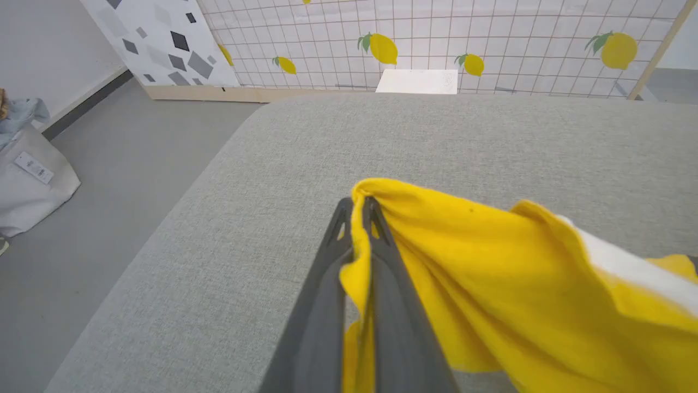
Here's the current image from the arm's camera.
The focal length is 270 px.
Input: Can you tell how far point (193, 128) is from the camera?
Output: About 107.3 cm
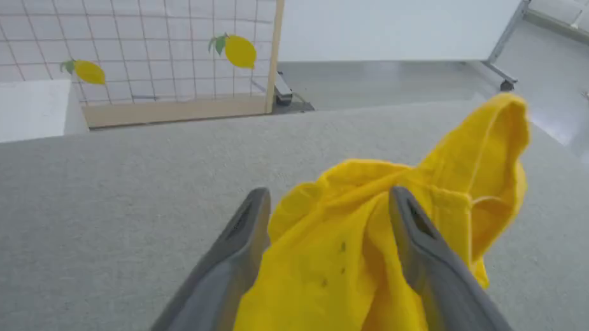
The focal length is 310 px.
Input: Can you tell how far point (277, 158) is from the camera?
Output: About 32.7 cm
